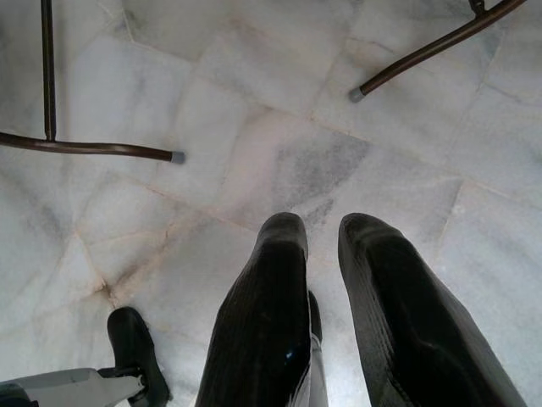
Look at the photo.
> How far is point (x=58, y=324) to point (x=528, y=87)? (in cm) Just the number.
104.4
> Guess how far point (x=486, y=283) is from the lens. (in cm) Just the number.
61.0
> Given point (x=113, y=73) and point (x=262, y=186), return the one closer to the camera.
point (x=262, y=186)
